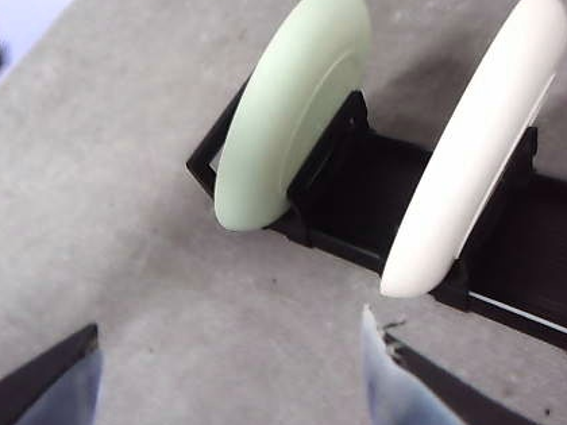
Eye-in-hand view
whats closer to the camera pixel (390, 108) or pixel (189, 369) pixel (189, 369)
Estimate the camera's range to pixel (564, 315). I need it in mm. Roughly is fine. 404
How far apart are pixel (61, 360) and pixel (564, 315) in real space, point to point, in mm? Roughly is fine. 372
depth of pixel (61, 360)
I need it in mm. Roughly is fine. 105
